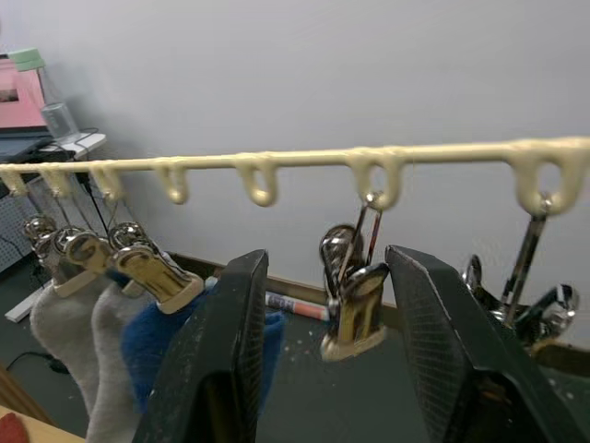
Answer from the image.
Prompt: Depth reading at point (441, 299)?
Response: 7 cm

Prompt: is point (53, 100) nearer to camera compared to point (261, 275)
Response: no

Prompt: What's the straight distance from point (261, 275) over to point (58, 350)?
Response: 16 cm

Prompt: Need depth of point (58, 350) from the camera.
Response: 19 cm

